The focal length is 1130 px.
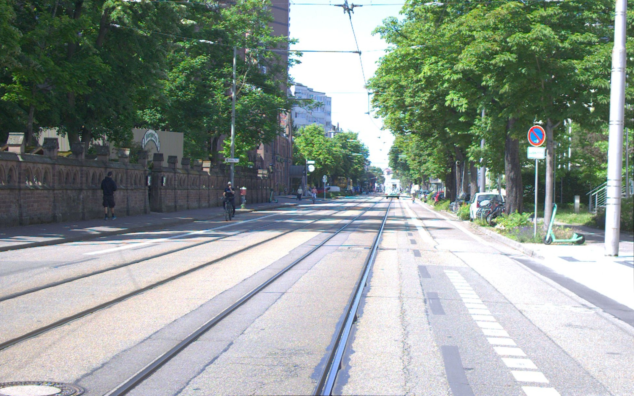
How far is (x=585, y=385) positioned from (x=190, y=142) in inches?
2427

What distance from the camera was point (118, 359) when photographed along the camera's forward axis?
30.8 ft

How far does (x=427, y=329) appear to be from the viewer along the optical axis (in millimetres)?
11767

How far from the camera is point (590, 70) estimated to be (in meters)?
31.9

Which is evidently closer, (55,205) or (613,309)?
(613,309)

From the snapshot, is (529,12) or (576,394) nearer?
(576,394)

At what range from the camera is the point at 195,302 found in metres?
13.8

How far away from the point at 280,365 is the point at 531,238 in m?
24.3

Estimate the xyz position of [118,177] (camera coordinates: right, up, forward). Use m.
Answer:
(-7.54, 0.64, 43.52)

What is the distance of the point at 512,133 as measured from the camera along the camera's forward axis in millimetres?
42751

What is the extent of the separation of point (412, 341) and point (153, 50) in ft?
137

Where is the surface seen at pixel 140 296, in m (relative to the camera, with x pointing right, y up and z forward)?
(-2.24, -1.31, 14.55)

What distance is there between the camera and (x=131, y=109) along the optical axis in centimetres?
5763

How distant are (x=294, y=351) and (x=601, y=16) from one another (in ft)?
92.8

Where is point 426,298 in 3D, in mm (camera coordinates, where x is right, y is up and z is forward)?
(1476, -1378, 14993)

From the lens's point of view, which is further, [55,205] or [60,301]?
[55,205]

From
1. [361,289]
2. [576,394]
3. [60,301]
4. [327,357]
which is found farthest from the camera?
[361,289]

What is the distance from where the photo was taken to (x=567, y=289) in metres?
17.6

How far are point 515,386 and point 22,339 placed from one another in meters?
4.82

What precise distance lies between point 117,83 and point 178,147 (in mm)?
18252

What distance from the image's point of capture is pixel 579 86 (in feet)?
107

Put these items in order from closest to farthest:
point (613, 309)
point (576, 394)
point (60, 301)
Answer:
1. point (576, 394)
2. point (60, 301)
3. point (613, 309)

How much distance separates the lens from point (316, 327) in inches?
460
